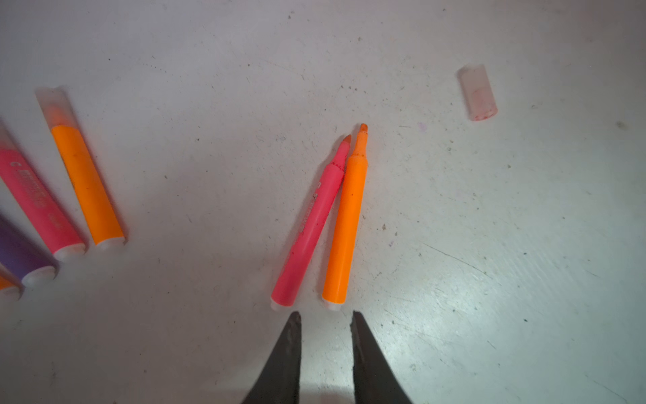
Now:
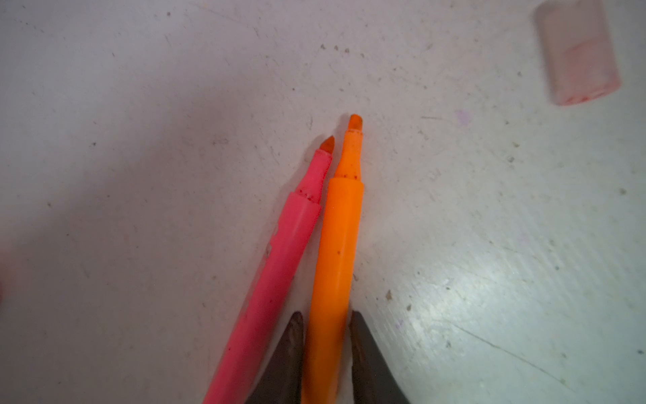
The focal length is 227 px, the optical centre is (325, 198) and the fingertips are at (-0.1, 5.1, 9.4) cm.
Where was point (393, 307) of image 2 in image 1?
[387, 233]
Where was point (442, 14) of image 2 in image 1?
[408, 71]
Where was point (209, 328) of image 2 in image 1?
[273, 251]
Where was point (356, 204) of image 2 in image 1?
[364, 170]
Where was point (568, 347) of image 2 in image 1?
[486, 253]
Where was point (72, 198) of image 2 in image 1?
[182, 173]
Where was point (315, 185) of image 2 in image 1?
[341, 160]
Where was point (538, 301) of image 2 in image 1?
[468, 227]
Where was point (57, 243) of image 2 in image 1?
[170, 201]
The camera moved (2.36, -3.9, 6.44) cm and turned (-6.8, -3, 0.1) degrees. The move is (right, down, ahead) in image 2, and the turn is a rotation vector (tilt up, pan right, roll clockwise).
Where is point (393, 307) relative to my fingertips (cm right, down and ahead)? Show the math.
Same point in image 1: (387, 233)
Lens distortion: small
With the camera's turn undone = (387, 233) rotated by (6.8, 3, -0.1) degrees = (399, 206)
Parallax in y = 206 - 307 = -101 px
Pixels from centre = 206 - 198 = 8 px
Depth = (focal length · move down - pixels from centre · move ahead) / parallax = (227 · (-3.9) - 8 · 6.44) / (-101) = (-885.3 - 51.52) / (-101) = -936.82 / (-101) = 9.3 cm
Right of the camera ≈ 2.8 cm
Down from the camera ≈ 4.2 cm
From the fingertips = (right, down, depth) - fingertips = (2.8, 4.2, 9.3) - (-0.1, 5.1, 9.4) = (2.9, -0.9, -0.1) cm
Between the fingers? maybe
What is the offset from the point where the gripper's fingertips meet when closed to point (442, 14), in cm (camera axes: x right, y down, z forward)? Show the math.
Same point in image 1: (408, 71)
Lens distortion: small, but non-square pixels can throw off triangulation
Estimated depth ≈ 10.0 cm
Right of the camera ≈ 5.2 cm
Down from the camera ≈ -7.6 cm
From the fingertips = (right, down, depth) - fingertips = (5.2, -7.6, 10.0) - (-0.1, 5.1, 9.4) = (5.3, -12.7, 0.6) cm
Between the fingers? no
